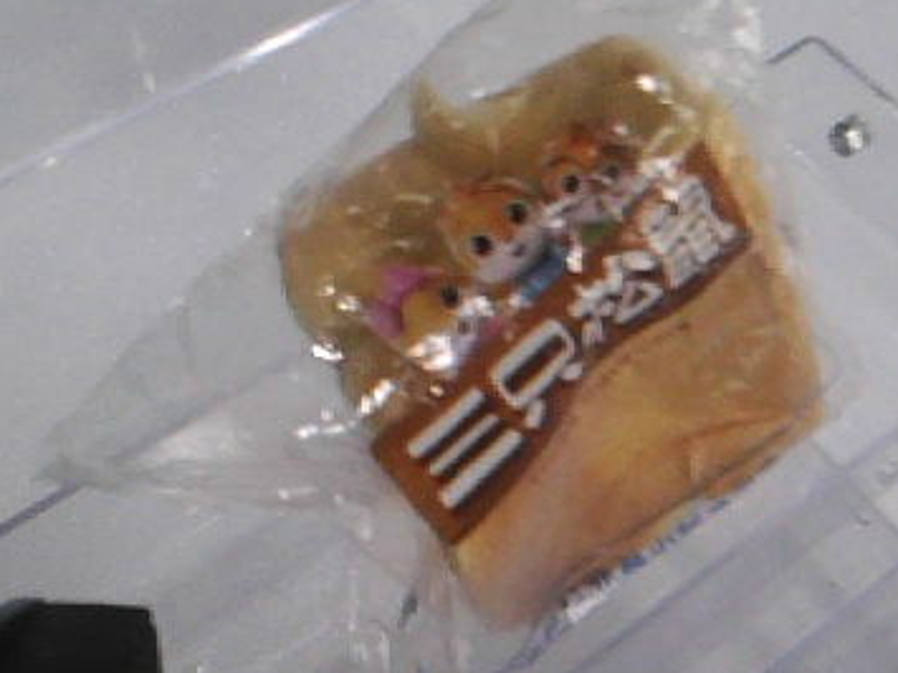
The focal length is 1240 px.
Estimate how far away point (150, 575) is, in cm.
33.3
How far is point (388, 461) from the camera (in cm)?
18.4
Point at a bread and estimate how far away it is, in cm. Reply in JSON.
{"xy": [547, 294], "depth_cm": 17.7}
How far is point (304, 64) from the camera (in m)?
0.424
